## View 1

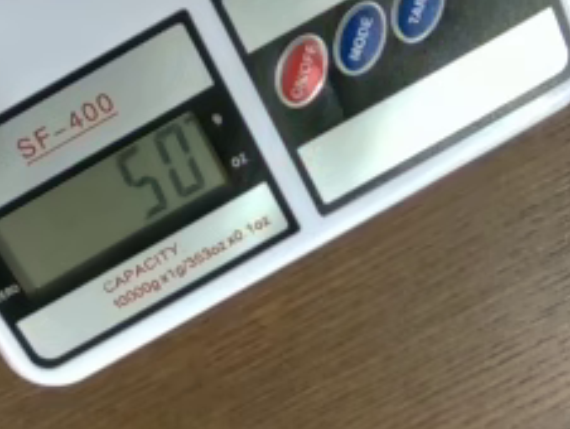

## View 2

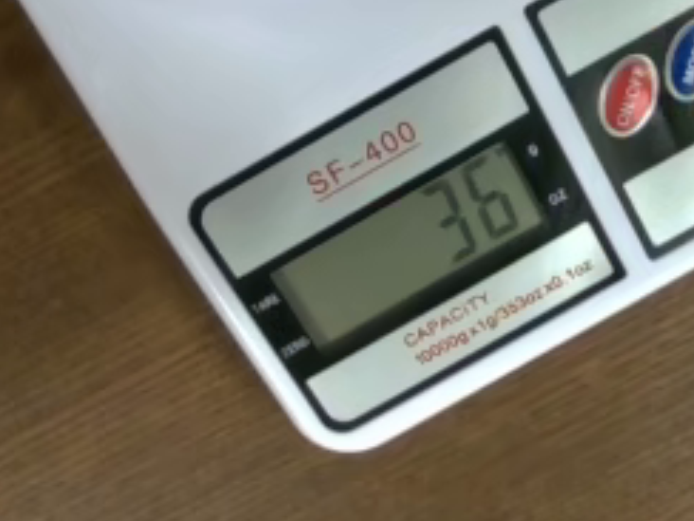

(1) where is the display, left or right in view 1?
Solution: left
